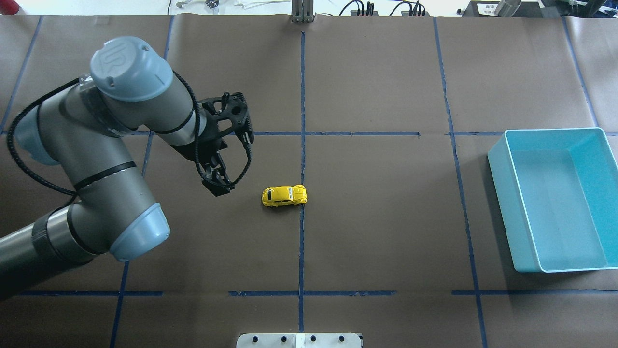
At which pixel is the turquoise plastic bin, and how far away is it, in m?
(556, 189), 0.839 m
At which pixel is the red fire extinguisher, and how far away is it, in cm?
(7, 7), 114.0 cm
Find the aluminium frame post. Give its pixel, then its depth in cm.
(302, 11), 99.0 cm
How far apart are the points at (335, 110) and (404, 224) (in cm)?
35.2
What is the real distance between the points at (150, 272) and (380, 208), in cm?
55.4
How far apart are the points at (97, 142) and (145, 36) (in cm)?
74.9
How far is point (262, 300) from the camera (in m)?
0.75
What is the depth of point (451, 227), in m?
0.81
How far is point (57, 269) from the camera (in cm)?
42.0
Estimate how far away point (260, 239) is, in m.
0.80
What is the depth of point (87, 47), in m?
0.98
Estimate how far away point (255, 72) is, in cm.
96.9
